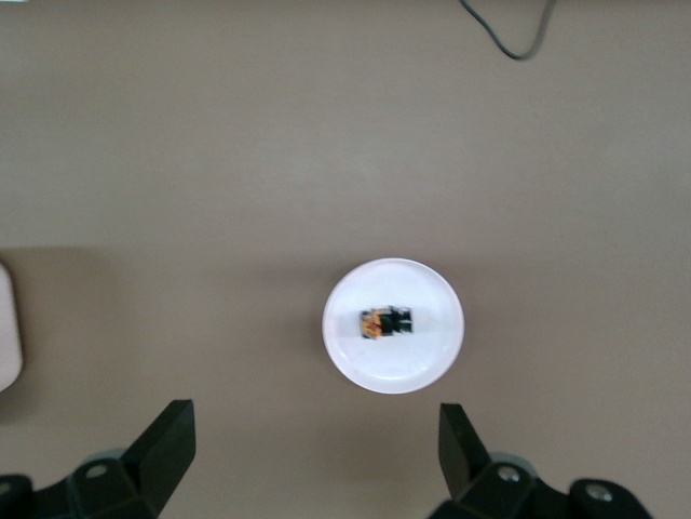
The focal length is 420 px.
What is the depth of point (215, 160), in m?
0.549
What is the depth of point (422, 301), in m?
0.559
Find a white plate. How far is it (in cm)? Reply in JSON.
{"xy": [404, 362], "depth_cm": 57.3}
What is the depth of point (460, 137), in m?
0.538
